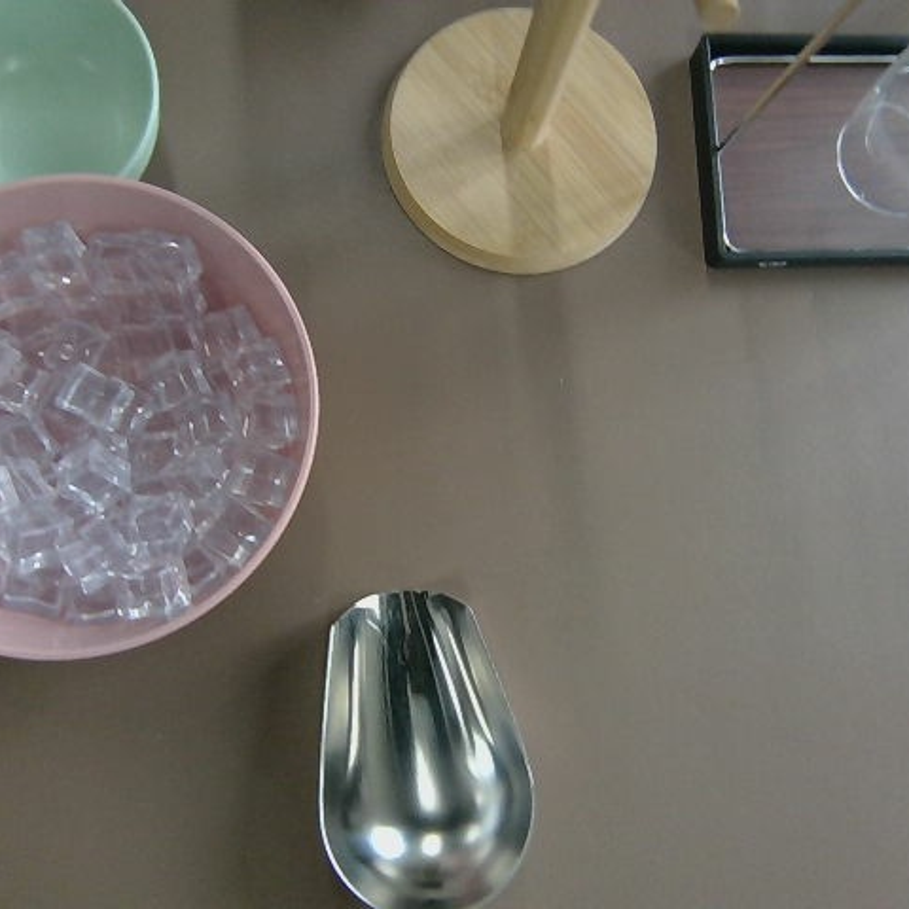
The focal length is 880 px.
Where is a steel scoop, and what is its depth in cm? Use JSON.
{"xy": [425, 781], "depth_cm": 41.9}
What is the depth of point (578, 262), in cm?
48.8
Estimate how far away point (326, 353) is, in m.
0.473
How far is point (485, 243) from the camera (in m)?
0.474
